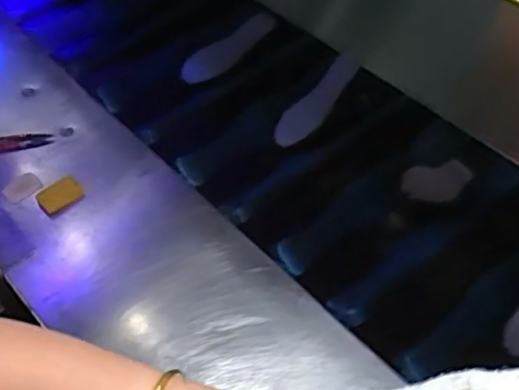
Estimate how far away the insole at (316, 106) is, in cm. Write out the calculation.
Edges: (358, 62), (277, 144)
True size ~ 16.1 cm
Size in pixels = sqrt((358 - 277)**2 + (144 - 62)**2) = 115 px
Focal length ~ 660 px
Distance from the camera = focal length * true size / size in pixels = 660 * 16.1 / 115 = 92.4 cm
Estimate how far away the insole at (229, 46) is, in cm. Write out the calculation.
Edges: (182, 79), (275, 21)
True size ~ 17.0 cm
Size in pixels = sqrt((275 - 182)**2 + (79 - 21)**2) = 110 px
Distance from the camera = focal length * true size / size in pixels = 660 * 17.0 / 110 = 102.0 cm
